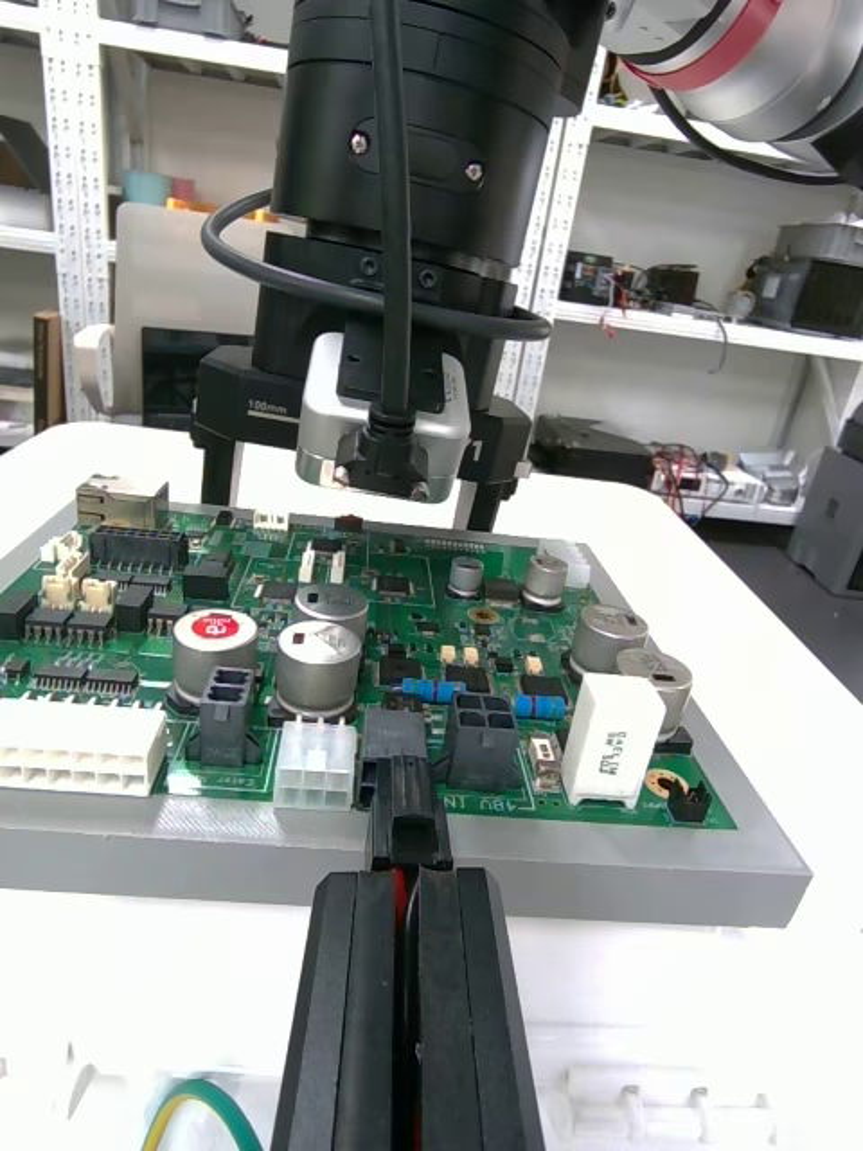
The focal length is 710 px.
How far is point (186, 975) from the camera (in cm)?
13.3
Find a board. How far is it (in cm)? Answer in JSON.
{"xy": [427, 569], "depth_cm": 23.2}
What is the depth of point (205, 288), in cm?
163.0
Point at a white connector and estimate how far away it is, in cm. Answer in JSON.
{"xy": [35, 745], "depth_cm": 11.8}
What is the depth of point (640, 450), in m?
2.534
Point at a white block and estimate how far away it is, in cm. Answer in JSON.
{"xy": [612, 738], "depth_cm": 12.4}
